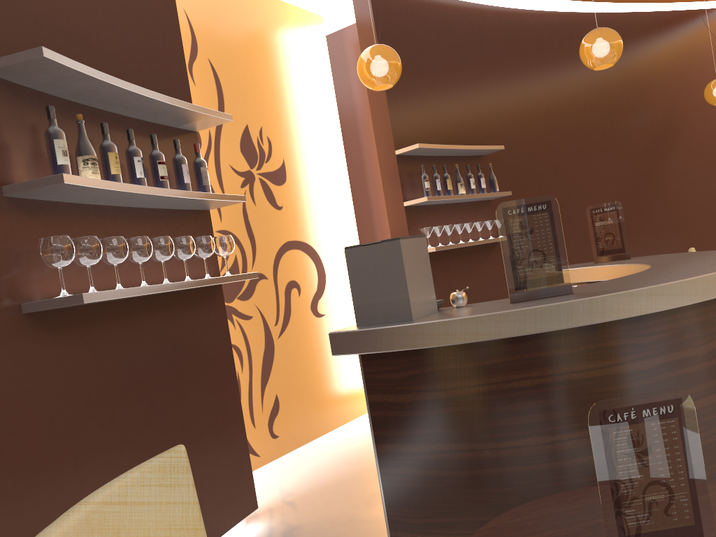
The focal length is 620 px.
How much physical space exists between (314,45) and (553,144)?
2775 mm

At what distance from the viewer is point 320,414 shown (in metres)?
5.22

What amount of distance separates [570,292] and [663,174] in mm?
5674

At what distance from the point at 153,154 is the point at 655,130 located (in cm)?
639

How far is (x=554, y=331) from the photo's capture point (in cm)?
233

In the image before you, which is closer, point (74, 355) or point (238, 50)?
point (74, 355)

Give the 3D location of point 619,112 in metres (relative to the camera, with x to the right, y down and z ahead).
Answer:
(3.03, -1.81, 7.16)

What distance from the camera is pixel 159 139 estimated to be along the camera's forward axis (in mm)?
3181

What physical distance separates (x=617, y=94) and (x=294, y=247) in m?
4.43

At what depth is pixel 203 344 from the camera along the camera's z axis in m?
3.26

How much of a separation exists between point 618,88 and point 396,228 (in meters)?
3.67

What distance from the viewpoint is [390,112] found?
5300 mm

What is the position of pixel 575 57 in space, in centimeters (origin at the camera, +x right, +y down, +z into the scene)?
(244, -237, 696)

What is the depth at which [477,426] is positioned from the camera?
2372 millimetres

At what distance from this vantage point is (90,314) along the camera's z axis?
2548 millimetres

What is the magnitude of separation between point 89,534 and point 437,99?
5235 mm

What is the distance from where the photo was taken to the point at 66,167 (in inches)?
90.8

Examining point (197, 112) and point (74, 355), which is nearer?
point (74, 355)

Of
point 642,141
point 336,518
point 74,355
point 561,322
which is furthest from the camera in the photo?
point 642,141

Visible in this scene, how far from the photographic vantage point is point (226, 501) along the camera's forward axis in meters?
3.25

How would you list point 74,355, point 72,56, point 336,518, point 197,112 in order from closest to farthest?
point 74,355
point 72,56
point 197,112
point 336,518

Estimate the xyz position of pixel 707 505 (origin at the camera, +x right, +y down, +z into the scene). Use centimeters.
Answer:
(68, 46, 120)

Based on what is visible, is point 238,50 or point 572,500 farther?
point 238,50
